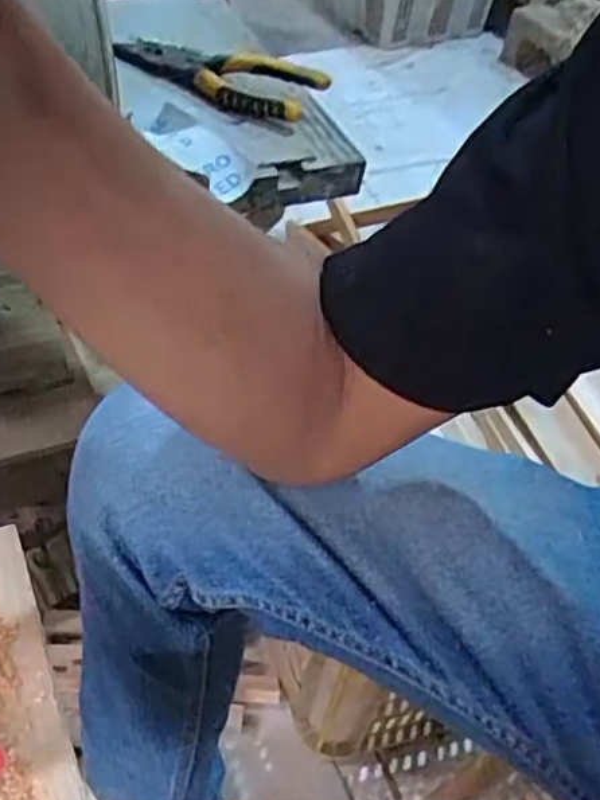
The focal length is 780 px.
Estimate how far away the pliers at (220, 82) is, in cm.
61.3
